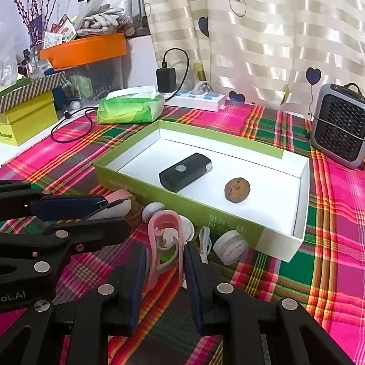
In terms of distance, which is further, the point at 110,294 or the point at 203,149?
the point at 203,149

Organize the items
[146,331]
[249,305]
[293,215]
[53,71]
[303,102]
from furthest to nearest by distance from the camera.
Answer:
[53,71] → [303,102] → [293,215] → [146,331] → [249,305]

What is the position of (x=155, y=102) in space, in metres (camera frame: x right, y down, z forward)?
(-0.052, -0.165, 0.415)

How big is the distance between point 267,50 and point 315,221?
42.4 centimetres

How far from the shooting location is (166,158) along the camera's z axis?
313 millimetres

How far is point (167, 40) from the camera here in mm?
505

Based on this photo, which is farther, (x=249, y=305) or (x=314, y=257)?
(x=314, y=257)

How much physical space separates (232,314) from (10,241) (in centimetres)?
10.1

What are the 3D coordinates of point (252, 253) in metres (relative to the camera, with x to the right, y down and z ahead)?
(0.067, 0.066, 0.186)

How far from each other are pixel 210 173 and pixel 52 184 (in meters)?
0.232

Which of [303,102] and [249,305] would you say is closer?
[249,305]

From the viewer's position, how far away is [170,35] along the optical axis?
492mm

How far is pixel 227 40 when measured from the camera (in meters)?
0.435

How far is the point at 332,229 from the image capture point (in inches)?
7.99

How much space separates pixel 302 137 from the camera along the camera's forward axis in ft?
1.277

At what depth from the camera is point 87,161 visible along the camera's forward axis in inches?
12.68

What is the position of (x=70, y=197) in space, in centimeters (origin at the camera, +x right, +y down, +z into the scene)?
(-8.0, 1.0, 13.6)

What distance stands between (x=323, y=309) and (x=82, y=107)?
0.697m

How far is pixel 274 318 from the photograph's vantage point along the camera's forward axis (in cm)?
6.2

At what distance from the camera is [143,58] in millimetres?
602

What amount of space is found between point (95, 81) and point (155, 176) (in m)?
0.460

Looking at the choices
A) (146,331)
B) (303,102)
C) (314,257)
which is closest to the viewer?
(146,331)

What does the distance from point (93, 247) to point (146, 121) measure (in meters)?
0.342
